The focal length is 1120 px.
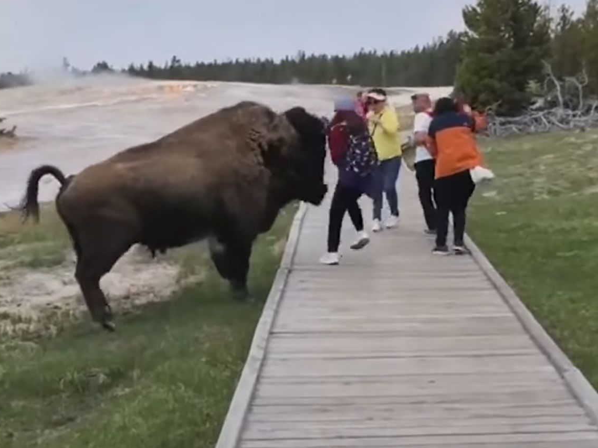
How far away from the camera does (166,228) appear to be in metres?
9.22

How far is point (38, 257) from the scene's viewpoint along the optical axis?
12891mm

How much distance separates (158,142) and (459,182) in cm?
297

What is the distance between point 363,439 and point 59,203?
13.7 ft

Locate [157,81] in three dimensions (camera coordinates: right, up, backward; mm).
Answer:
(-9963, 10093, -79087)

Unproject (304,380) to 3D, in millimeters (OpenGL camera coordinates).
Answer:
(31, -924, -6618)

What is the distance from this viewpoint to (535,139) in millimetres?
25386

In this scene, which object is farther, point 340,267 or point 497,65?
point 497,65

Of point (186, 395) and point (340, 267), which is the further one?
point (340, 267)

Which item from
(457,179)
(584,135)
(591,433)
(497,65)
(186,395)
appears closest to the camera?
(591,433)

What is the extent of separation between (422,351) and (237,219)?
282cm

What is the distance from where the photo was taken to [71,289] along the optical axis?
11094 millimetres

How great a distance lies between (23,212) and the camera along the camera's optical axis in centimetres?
960

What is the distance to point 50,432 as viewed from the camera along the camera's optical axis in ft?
21.4

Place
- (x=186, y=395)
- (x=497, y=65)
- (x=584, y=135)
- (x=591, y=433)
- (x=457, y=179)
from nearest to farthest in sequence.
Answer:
(x=591, y=433) → (x=186, y=395) → (x=457, y=179) → (x=584, y=135) → (x=497, y=65)

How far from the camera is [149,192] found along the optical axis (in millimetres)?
9027

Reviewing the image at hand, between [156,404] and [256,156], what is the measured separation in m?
3.74

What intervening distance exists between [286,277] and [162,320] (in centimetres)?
118

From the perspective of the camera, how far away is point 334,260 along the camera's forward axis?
10512 millimetres

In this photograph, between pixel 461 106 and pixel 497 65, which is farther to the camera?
pixel 497 65

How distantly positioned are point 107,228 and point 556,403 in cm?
410

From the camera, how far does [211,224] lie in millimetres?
9532

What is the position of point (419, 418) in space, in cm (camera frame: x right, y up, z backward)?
(63, -102, -590)
